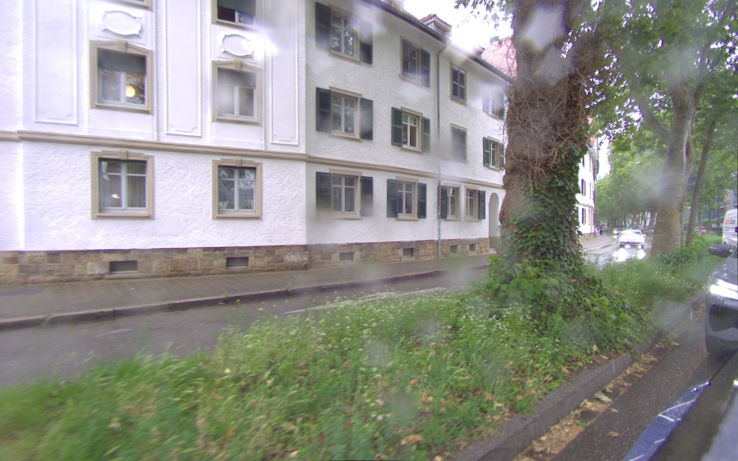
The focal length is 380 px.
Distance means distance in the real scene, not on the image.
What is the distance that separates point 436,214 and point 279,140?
27.7 ft

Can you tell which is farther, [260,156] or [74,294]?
[260,156]

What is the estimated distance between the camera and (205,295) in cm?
860

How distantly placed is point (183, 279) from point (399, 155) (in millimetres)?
9600

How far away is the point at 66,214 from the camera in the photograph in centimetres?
1040

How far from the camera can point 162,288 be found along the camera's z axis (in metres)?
9.33

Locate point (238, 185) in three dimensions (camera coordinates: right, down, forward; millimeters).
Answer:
(-4126, -1292, 12586)

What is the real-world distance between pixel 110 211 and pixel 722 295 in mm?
13136

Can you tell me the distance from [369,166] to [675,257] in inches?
390

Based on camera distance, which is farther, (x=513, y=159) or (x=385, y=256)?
(x=385, y=256)

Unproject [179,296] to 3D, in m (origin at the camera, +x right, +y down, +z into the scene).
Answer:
(-4.08, 1.49, 8.43)

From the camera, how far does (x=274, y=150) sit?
12.6 metres

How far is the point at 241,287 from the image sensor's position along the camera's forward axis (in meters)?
9.72

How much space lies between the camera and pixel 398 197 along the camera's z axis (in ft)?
56.0

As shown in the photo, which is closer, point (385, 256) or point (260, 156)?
point (260, 156)

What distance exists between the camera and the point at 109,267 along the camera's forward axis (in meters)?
10.8

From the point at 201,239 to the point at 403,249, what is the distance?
26.5 feet

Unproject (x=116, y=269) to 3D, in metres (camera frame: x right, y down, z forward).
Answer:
(-7.11, 1.19, 10.97)

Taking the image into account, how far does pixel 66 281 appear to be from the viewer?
33.9ft

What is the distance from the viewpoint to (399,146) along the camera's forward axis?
639 inches

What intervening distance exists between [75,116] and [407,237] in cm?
1205

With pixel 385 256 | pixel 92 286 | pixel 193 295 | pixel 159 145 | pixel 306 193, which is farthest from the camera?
pixel 385 256

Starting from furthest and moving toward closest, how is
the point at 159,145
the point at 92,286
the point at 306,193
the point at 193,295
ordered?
1. the point at 306,193
2. the point at 159,145
3. the point at 92,286
4. the point at 193,295
